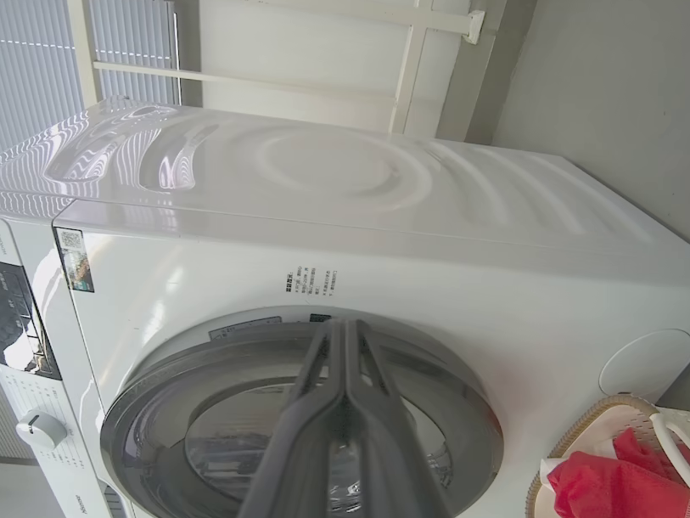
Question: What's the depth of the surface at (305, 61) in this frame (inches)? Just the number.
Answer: 52.3

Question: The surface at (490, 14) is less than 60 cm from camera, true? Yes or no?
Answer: no

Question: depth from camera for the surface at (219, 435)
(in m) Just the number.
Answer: 0.530

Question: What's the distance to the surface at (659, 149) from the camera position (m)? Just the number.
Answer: 0.635

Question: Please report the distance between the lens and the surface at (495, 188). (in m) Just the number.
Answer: 0.641

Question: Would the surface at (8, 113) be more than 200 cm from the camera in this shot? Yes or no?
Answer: no

